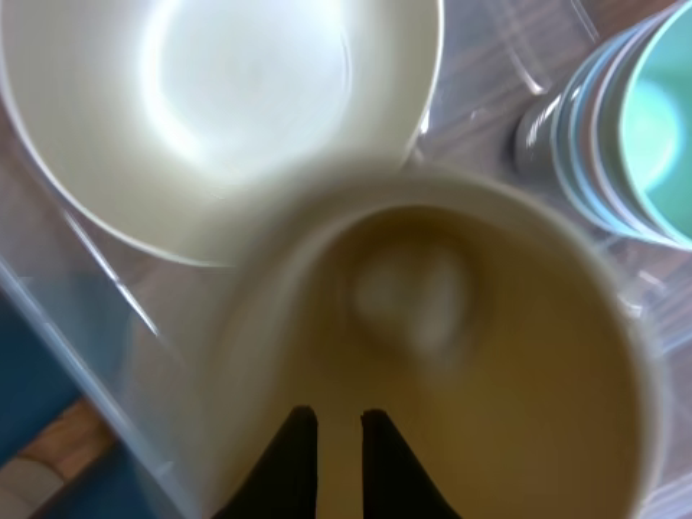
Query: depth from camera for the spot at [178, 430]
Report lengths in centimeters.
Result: 31.2 centimeters.
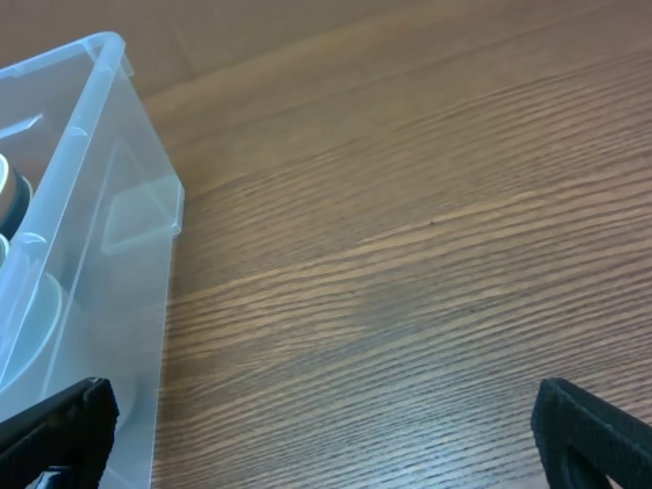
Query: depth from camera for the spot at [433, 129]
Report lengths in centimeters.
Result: 36.1 centimeters.
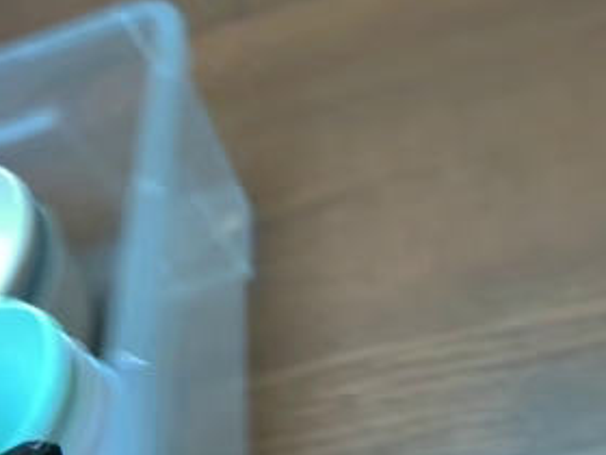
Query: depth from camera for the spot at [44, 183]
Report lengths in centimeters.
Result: 46.1 centimeters.
